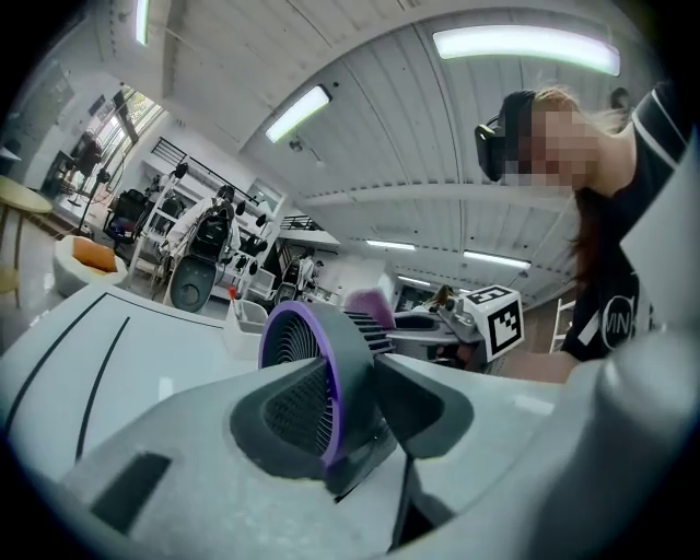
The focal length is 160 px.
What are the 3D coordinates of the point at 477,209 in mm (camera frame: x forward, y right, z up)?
(2051, 1948, 1011)

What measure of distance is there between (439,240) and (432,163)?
192.3cm

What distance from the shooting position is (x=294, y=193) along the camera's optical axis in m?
3.507

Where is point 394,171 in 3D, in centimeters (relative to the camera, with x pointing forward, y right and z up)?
(209.8, 64.0, 150.2)

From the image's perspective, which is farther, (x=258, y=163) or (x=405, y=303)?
(x=405, y=303)

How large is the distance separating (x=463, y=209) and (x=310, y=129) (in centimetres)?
254.1

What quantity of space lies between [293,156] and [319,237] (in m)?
3.341

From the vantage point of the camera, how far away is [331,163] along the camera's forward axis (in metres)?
2.385

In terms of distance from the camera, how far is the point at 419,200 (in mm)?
2464

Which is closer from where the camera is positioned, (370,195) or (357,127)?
(357,127)

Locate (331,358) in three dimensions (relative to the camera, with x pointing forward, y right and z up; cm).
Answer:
(9.3, -1.1, -5.0)

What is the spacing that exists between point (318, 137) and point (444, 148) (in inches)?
65.65

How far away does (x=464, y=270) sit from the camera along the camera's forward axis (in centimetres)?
410.3

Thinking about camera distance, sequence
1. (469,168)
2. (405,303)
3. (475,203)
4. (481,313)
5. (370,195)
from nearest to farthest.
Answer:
(481,313) → (469,168) → (475,203) → (370,195) → (405,303)

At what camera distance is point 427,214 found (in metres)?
2.713

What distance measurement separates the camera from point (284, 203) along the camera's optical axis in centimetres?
339.5

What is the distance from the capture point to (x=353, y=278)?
5.538m

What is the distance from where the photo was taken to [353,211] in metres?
3.627

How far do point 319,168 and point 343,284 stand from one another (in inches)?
145.91

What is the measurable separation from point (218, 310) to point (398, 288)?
18.325 feet

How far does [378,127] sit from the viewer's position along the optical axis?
151.1 centimetres

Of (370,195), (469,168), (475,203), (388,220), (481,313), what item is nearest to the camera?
(481,313)

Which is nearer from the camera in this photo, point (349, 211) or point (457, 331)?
point (457, 331)
